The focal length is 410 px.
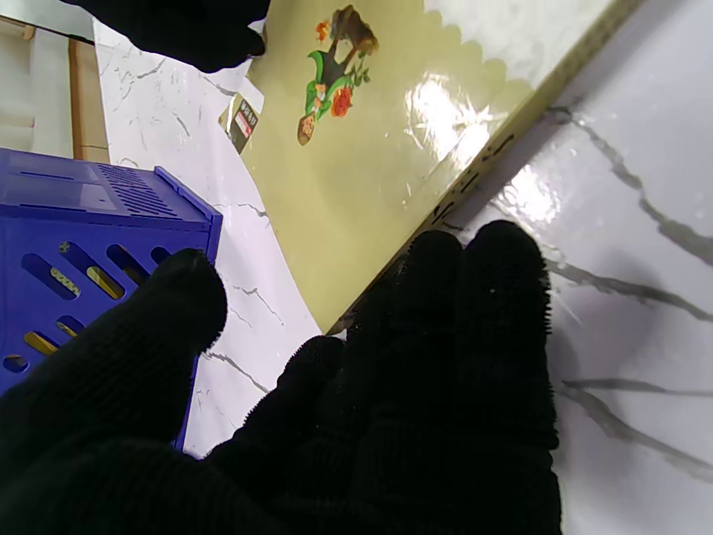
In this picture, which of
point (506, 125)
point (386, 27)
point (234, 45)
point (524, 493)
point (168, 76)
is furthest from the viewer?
point (168, 76)

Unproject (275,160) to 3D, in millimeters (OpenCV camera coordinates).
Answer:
(-39, -51, 193)

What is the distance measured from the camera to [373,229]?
0.144 m

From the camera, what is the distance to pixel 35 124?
0.766m

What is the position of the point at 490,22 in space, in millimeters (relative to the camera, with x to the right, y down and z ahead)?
(36, -66, 115)

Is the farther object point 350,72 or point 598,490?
point 350,72

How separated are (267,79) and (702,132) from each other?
0.567 feet

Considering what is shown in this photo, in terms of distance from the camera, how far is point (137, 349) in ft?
0.196

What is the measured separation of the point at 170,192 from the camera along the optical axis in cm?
29.7

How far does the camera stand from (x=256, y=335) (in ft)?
0.724

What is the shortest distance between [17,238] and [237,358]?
0.439ft

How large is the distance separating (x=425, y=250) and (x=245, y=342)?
15.9cm

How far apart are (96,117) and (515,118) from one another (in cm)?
98.1

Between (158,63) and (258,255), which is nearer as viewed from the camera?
(258,255)

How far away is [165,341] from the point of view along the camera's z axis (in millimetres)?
63

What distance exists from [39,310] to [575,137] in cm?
26.3

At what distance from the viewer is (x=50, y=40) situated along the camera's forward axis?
898 mm

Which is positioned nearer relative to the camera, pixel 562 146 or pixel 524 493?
pixel 524 493

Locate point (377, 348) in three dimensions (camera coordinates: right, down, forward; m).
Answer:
(0.005, 0.019, 0.097)

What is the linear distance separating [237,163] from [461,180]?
163 millimetres

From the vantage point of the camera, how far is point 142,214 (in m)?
0.231

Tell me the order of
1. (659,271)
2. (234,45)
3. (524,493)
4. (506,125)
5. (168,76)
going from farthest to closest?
1. (168,76)
2. (234,45)
3. (506,125)
4. (659,271)
5. (524,493)

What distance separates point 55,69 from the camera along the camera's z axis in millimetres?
868
